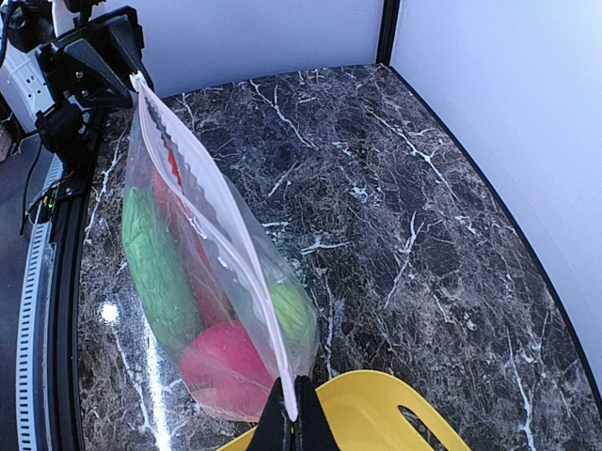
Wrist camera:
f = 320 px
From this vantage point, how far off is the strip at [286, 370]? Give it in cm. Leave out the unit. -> 8.4
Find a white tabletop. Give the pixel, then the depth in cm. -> Not in this picture.
